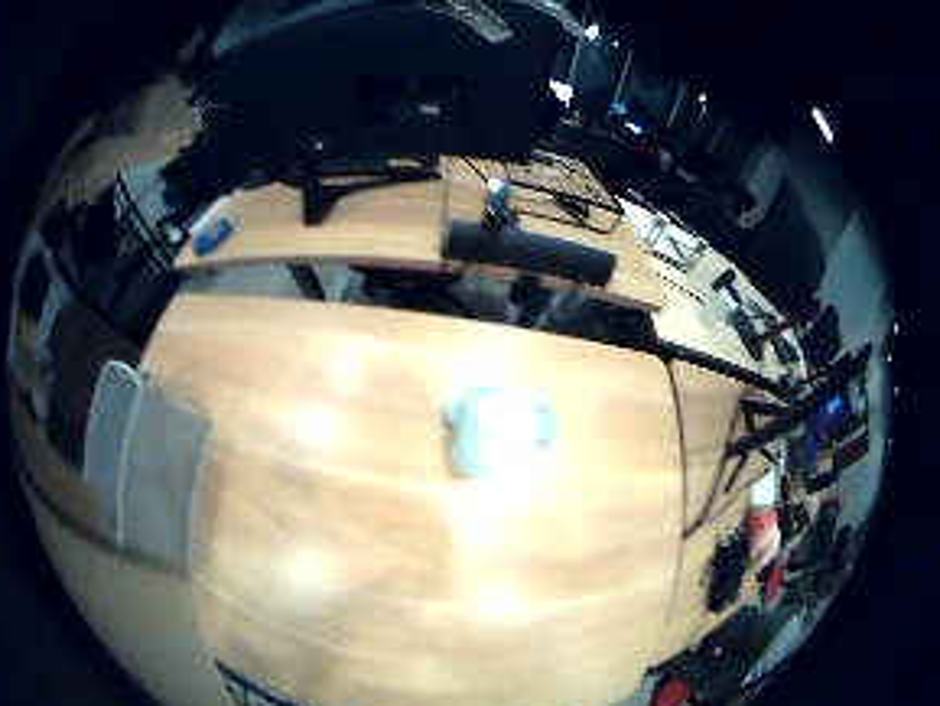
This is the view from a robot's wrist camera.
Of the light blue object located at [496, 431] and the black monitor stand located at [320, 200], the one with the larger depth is the black monitor stand.
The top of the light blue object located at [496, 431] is 9.6 cm above the tabletop.
